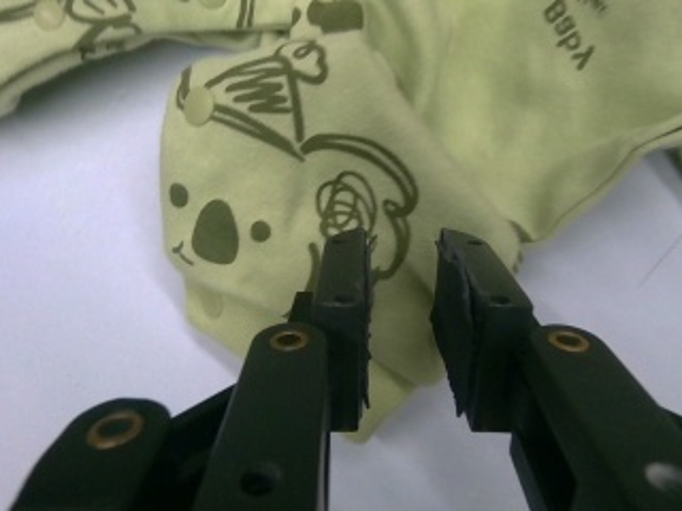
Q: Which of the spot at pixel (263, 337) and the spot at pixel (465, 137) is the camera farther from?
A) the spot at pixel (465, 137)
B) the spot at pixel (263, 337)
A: A
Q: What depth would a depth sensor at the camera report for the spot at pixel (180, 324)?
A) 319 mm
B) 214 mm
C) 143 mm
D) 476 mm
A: C
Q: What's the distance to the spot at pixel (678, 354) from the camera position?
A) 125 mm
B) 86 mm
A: A
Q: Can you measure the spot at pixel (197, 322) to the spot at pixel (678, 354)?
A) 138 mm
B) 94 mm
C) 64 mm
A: A
